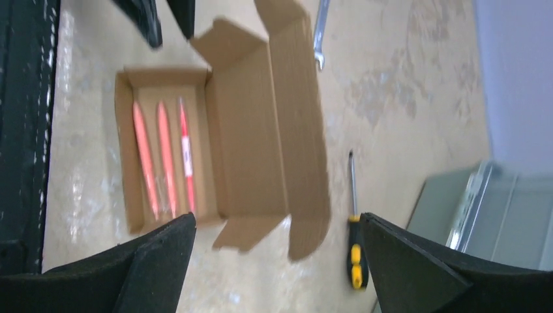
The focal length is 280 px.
Between the spot at pixel x=78, y=89 and the spot at pixel x=449, y=206, the lens is nearest to the spot at pixel x=78, y=89.
Between the screwdriver seen at x=355, y=255 and the spot at pixel x=539, y=100, the one closer to the camera is the screwdriver seen at x=355, y=255.
As for the spot at pixel x=381, y=240 and the spot at pixel x=154, y=120, the farther away is the spot at pixel x=154, y=120.
The distance between the lens and the spot at pixel x=190, y=272 is 34.7 centimetres.
Measured from the camera, the spot at pixel x=505, y=167 is 37.2 centimetres away.
